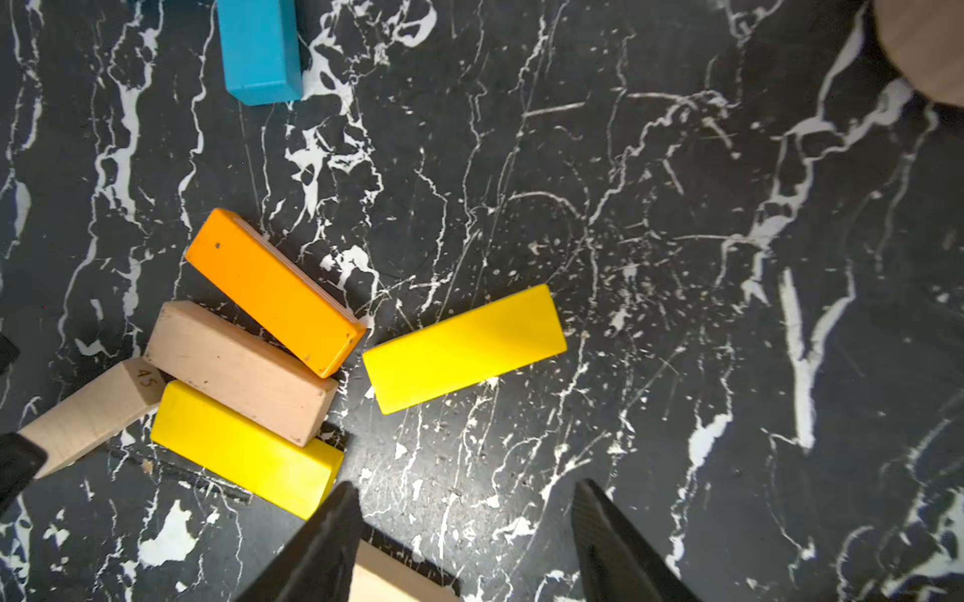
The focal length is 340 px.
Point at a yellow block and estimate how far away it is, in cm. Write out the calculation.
Location: (503, 335)
Edges: (371, 382), (557, 316)
Size in pixels = sqrt((557 - 371)^2 + (382 - 316)^2) = 197 px
Actual size: about 8.9 cm
Depth = focal length * actual size / size in pixels = 340 * 8.9 / 197 = 15.4 cm
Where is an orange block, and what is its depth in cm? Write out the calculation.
Location: (229, 254)
Edges: (201, 228), (347, 355)
Size in pixels = sqrt((347 - 201)^2 + (355 - 228)^2) = 194 px
Actual size: about 8.9 cm
Depth = focal length * actual size / size in pixels = 340 * 8.9 / 194 = 15.6 cm
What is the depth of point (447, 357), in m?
0.153
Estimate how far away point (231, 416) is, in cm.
16.3
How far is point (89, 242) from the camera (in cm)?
17.8
